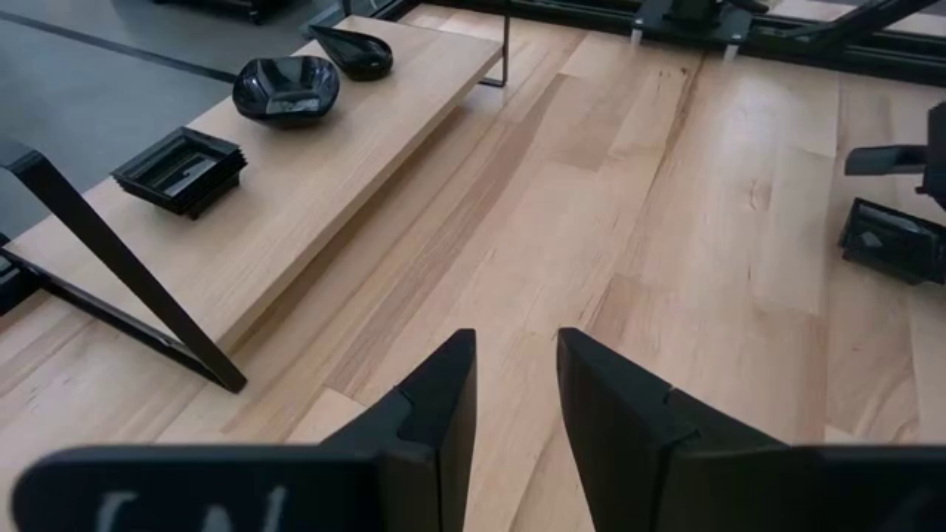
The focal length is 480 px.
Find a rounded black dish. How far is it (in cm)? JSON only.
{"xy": [287, 86], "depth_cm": 39.8}
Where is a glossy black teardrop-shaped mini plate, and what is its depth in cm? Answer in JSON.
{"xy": [359, 52], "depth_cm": 44.0}
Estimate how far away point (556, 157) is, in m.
0.44
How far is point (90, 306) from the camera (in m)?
0.34
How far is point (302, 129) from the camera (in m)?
0.40
